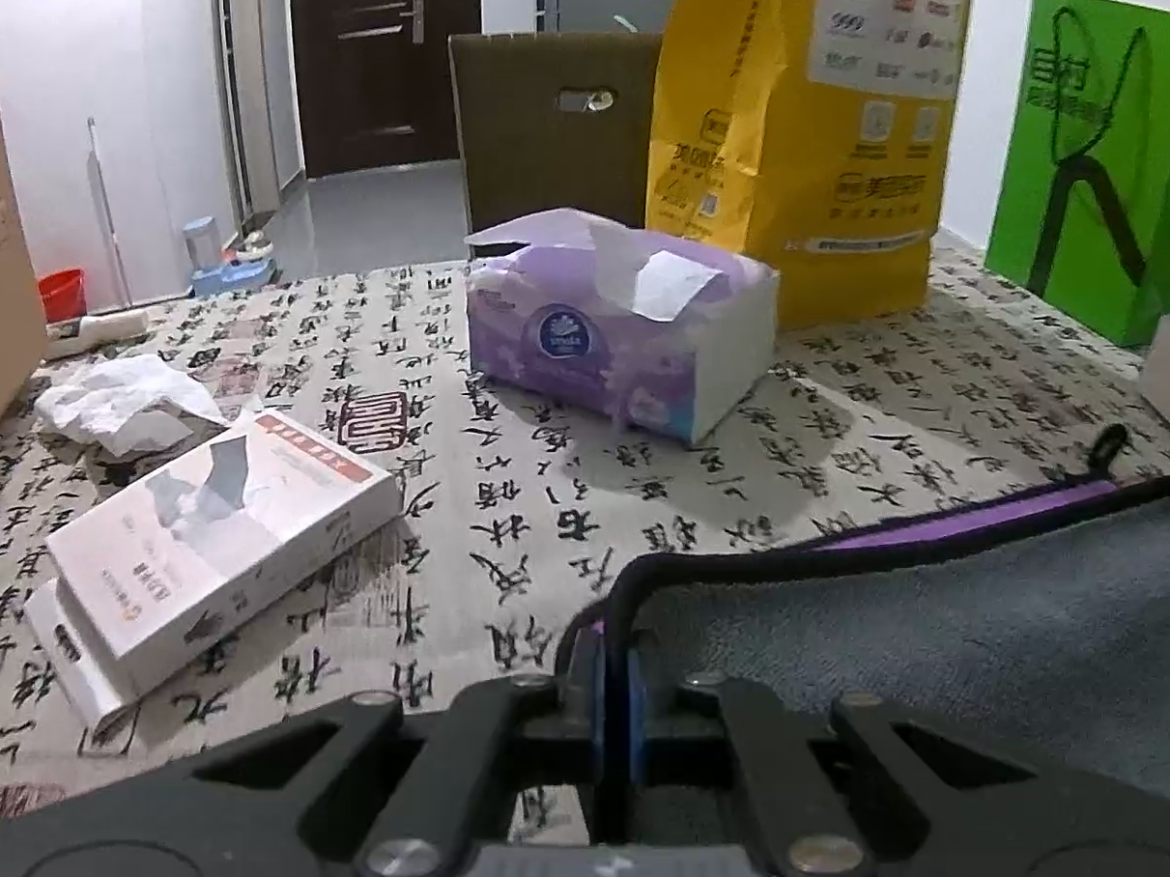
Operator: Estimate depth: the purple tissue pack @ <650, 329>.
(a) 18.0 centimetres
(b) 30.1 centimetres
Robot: b
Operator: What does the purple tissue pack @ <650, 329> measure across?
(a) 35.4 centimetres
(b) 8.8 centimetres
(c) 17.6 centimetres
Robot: b
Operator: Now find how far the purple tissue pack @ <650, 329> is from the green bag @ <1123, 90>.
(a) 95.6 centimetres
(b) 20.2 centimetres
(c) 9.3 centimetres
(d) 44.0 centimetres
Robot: d
